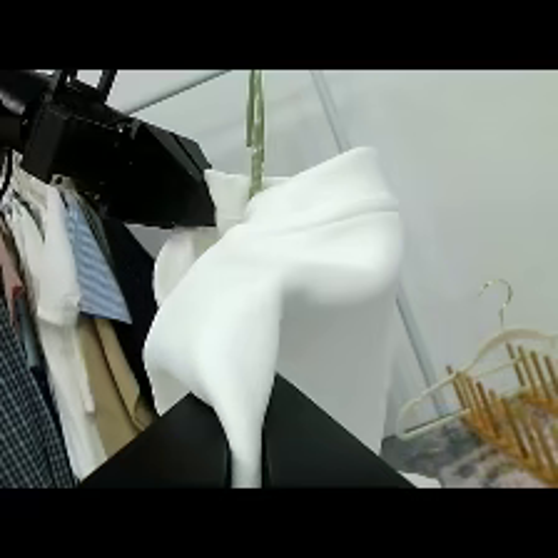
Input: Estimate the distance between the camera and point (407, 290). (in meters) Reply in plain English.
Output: The distance between the camera and point (407, 290) comes out to 1.26 m.
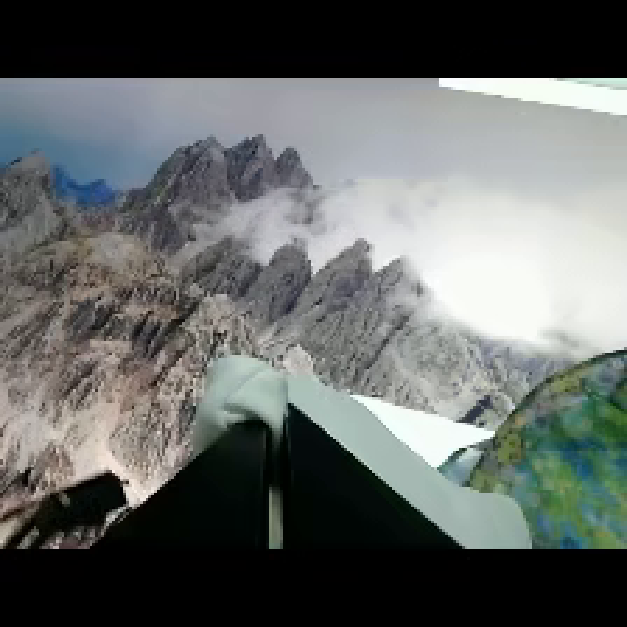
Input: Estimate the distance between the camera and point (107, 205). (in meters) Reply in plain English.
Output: The distance between the camera and point (107, 205) comes out to 0.78 m.
